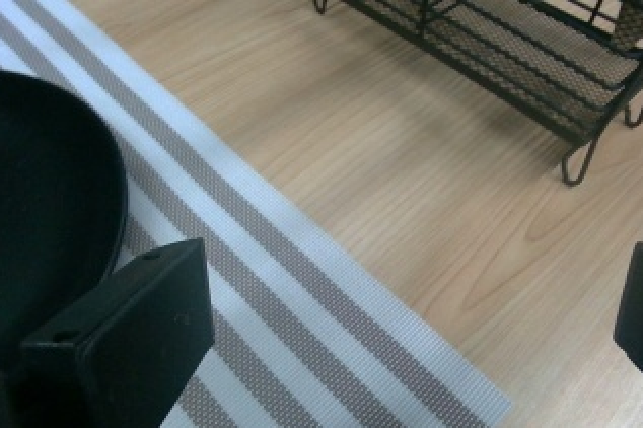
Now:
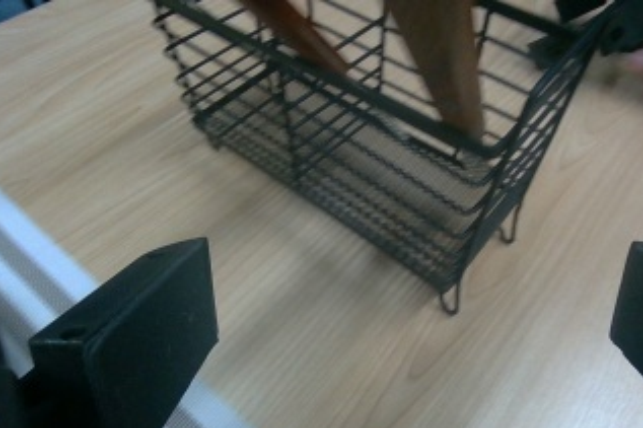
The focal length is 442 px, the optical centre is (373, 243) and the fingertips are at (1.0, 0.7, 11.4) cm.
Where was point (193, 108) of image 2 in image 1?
out of view
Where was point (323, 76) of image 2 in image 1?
out of view
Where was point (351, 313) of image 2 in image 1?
[465, 174]
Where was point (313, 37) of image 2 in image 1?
out of view
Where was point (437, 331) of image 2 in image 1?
[556, 200]
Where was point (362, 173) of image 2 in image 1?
[486, 35]
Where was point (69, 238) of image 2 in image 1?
[173, 79]
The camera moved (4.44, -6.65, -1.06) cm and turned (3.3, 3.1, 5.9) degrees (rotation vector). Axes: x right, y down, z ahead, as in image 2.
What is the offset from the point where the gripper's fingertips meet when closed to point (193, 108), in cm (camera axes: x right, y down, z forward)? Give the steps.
Match in image 1: out of view, so can't triangulate
Estimated depth ≈ 28.9 cm
Right of the camera = (x - centre x) · depth / focal length = (193 - 373) · 28.9 / 442 = -11.8 cm
Down from the camera = (y - centre y) · depth / focal length = (108 - 243) · 28.9 / 442 = -8.8 cm
From the fingertips = (right, down, depth) - fingertips = (-11.8, -8.8, 28.9) - (1.0, 0.7, 11.4) = (-12.8, -9.5, 17.5) cm
Between the fingers? no
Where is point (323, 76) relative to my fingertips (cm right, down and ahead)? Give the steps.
Match in image 1: out of view, so can't triangulate
Estimated depth ≈ 16.5 cm
Right of the camera = (x - centre x) · depth / focal length = (323 - 373) · 16.5 / 442 = -1.9 cm
Down from the camera = (y - centre y) · depth / focal length = (76 - 243) · 16.5 / 442 = -6.2 cm
From the fingertips = (right, down, depth) - fingertips = (-1.9, -6.2, 16.5) - (1.0, 0.7, 11.4) = (-2.9, -6.9, 5.1) cm
Between the fingers? no
